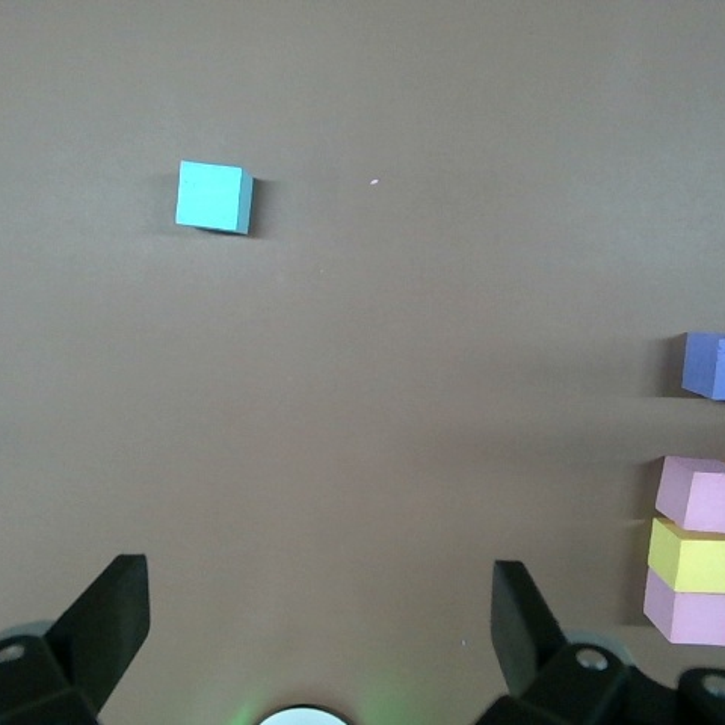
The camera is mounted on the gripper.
> If the purple block located at column 704, row 491 is struck on the side facing toward the blue block located at column 213, row 192, which way does it get knocked from the camera's view, right or left? Return JSON.
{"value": "right"}
> Does the purple block located at column 704, row 491 come before or after the image centre in a right-to-left scan? Return JSON.
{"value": "before"}
